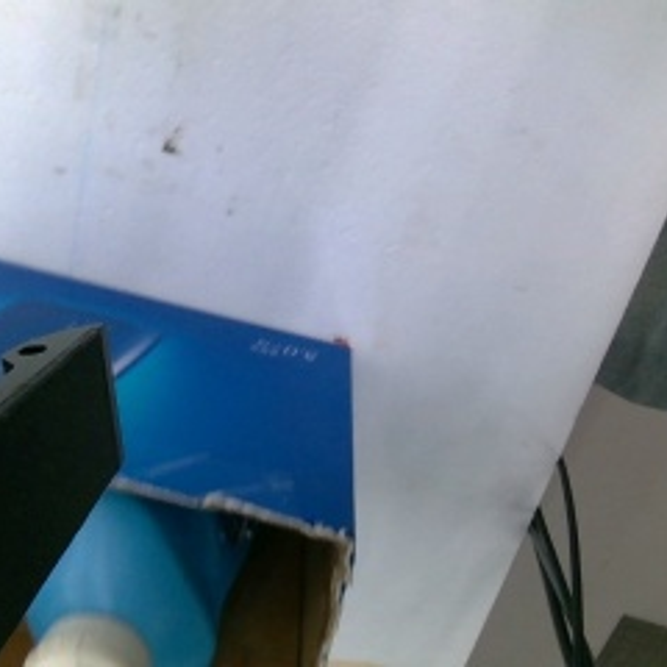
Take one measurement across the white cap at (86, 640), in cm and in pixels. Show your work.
Actual span ≈ 2.8 cm
Edge pixels: (43, 640), (143, 640)
Apparent span = 143 − 43 = 100 px
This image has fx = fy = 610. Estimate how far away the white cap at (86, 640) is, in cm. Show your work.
Distance = focal length × actual span / apparent span = 610 × 2.8 / 100 = 17.1 cm
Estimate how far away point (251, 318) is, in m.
0.333
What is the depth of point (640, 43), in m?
0.290
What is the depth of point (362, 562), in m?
0.387
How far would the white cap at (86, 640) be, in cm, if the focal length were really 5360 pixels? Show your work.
Distance = focal length × actual span / apparent span = 5360 × 2.8 / 100 = 150.1 cm
